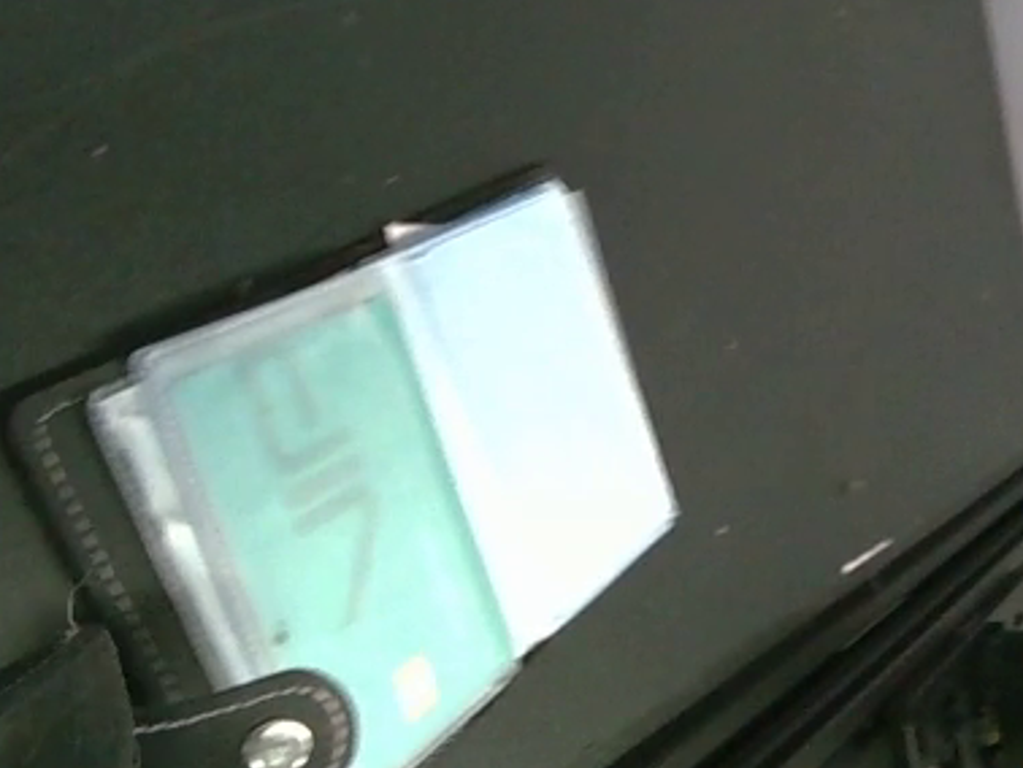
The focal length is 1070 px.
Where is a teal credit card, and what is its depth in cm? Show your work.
Location: (317, 477)
Edge pixels: (265, 331), (415, 760)
Span in pixels = sqrt((415 - 265)^2 + (760 - 331)^2) = 454 px
Actual span ≈ 8.9 cm
Depth = focal length * actual span / span in pixels = 1070 * 8.9 / 454 = 21.0 cm
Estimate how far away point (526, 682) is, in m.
0.249
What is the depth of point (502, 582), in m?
0.232
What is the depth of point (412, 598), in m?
0.212
